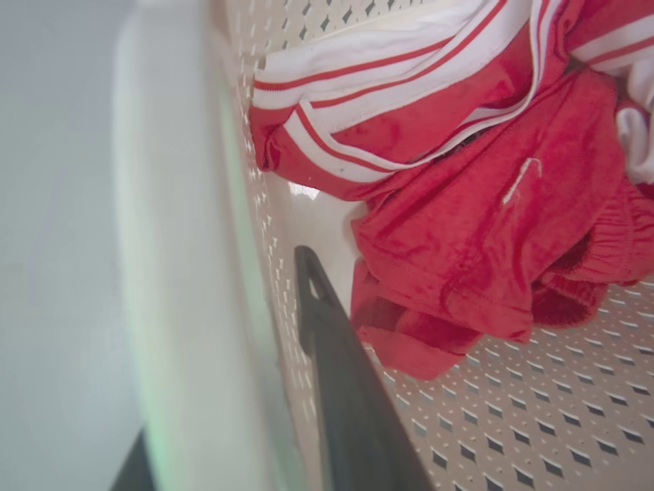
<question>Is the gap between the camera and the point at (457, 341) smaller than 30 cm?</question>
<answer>Yes.</answer>
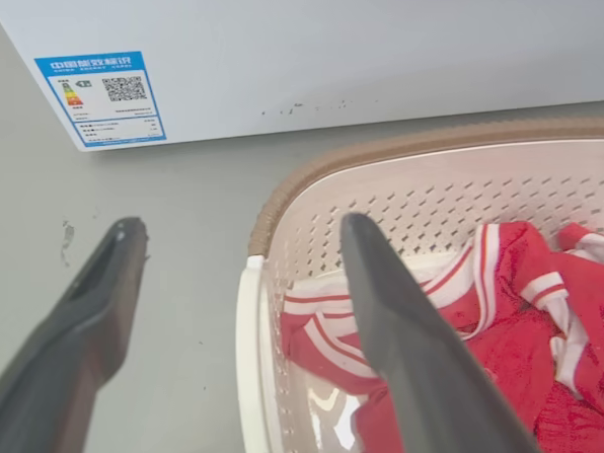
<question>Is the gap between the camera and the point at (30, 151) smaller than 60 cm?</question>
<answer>Yes.</answer>
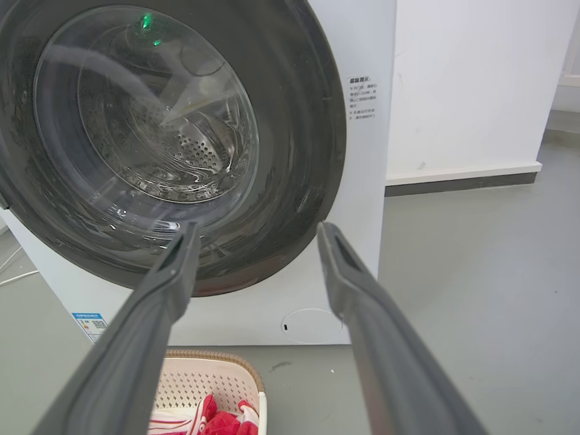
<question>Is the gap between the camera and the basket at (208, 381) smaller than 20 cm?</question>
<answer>No.</answer>
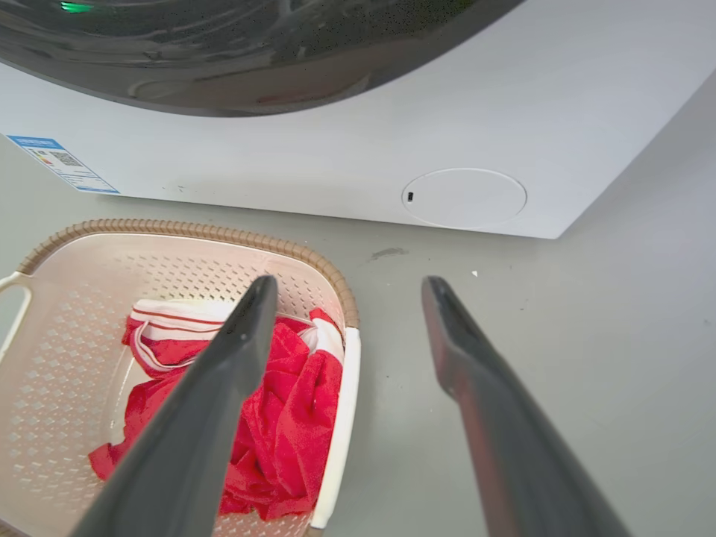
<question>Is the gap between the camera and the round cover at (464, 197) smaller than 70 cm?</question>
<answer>Yes.</answer>
